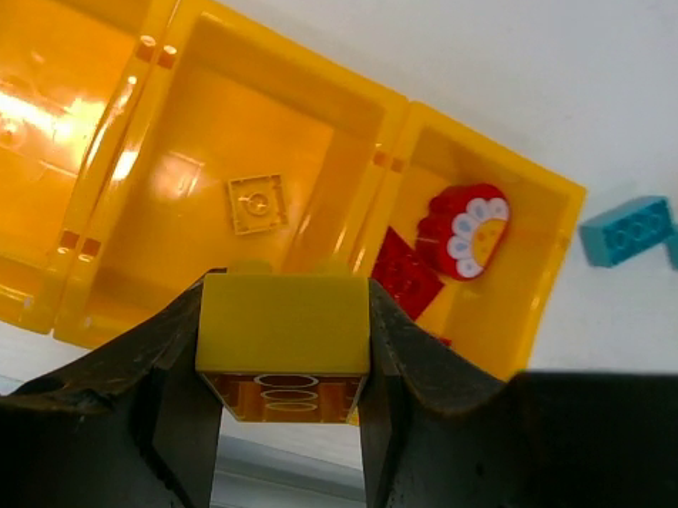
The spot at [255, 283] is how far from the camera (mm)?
roughly 109 millimetres

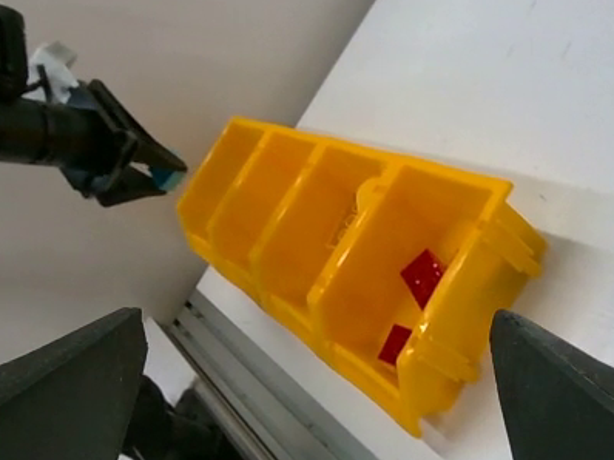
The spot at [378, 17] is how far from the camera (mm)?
roughly 812 millimetres

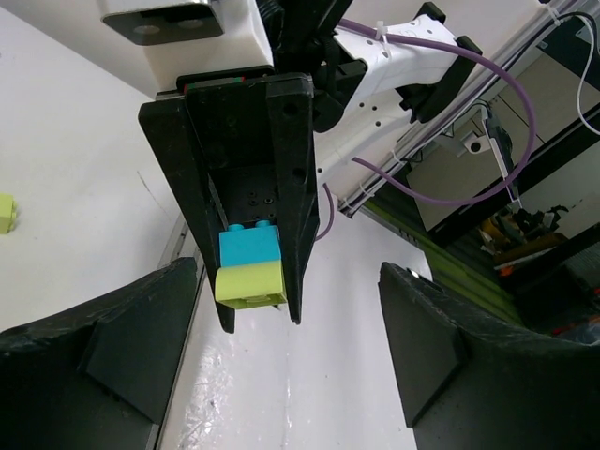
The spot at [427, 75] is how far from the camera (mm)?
roughly 420 millimetres

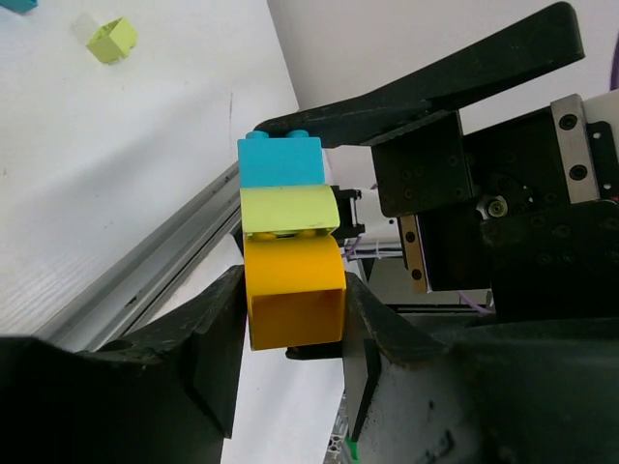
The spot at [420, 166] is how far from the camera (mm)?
roughly 183 millimetres

